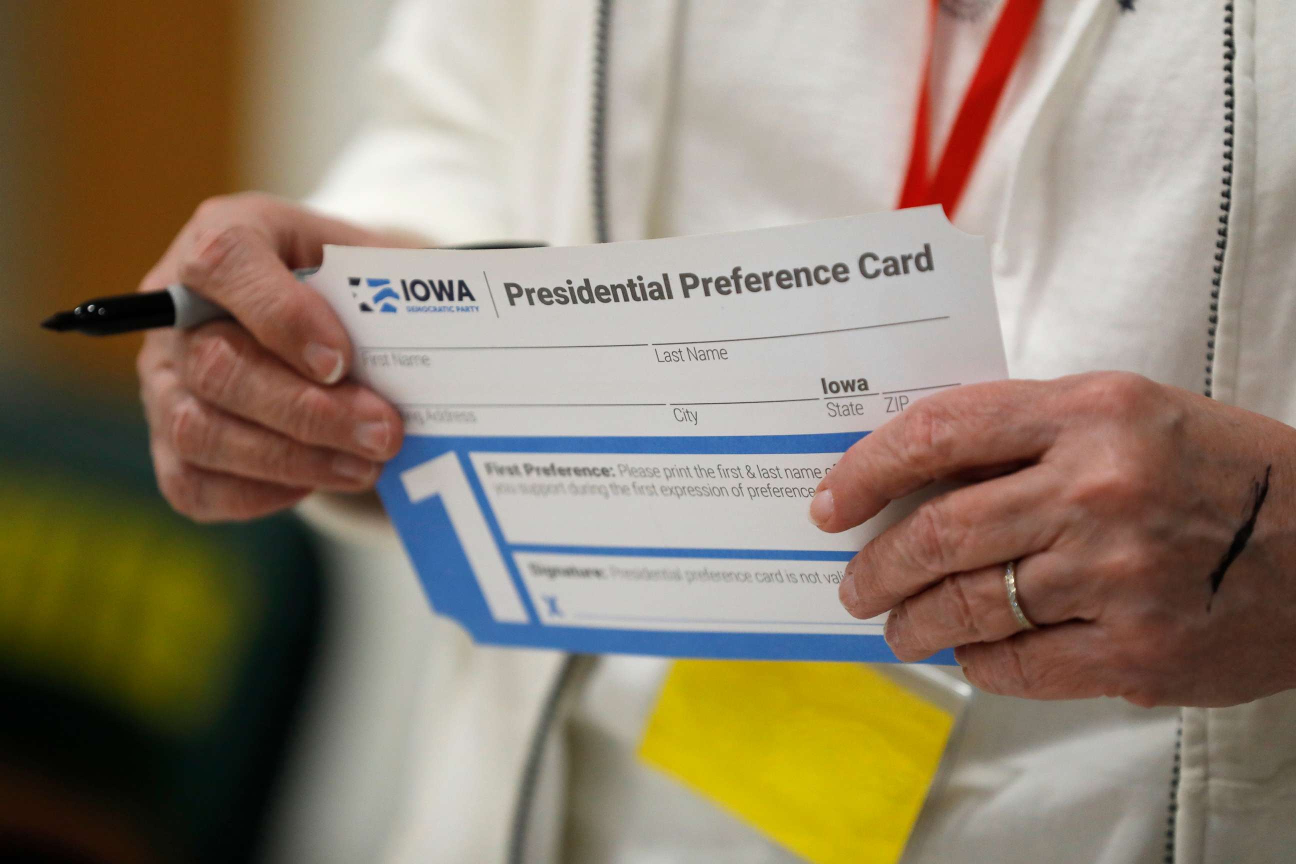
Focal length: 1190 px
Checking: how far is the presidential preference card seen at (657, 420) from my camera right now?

Approx. 33.8 centimeters

